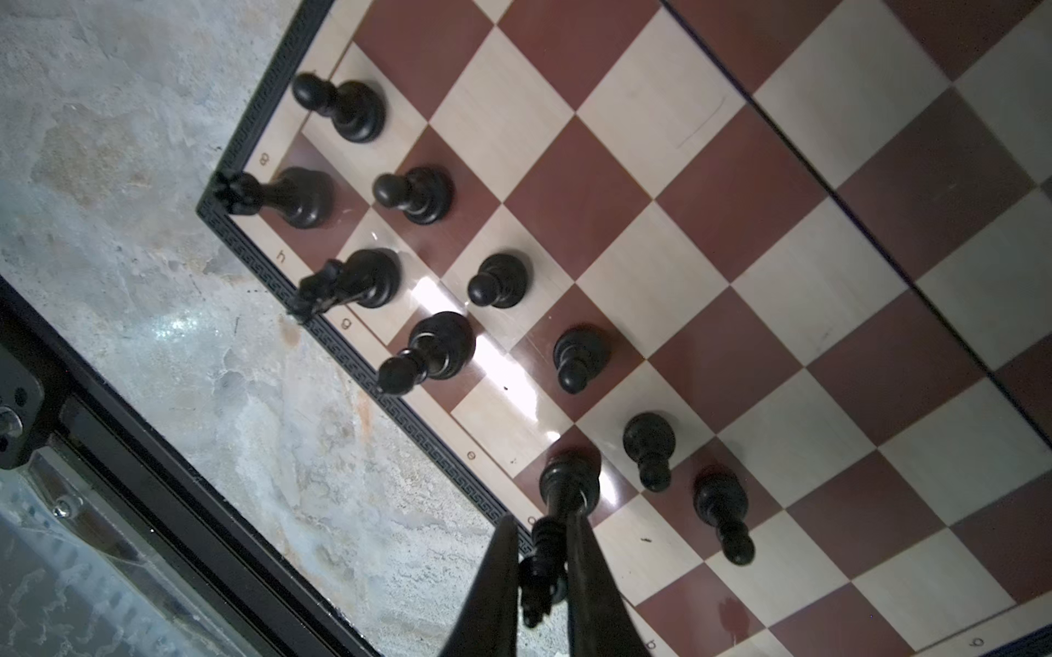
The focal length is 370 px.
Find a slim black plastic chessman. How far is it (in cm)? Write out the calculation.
Location: (359, 281)
Endpoints: (296, 293), (400, 272)
Size in the image = √((400 - 296)² + (293 - 272)²) = 106 px
Actual size ≈ 3.1 cm
Distance from the camera = focal length × actual size / size in the image = 370 × 3.1 / 106 = 10.8 cm
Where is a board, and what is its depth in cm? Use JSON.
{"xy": [761, 192], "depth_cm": 9.9}
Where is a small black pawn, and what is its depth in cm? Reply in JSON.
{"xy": [348, 103], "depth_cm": 10.2}
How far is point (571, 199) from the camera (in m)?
0.11
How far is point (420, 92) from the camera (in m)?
0.11
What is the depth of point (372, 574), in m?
0.18
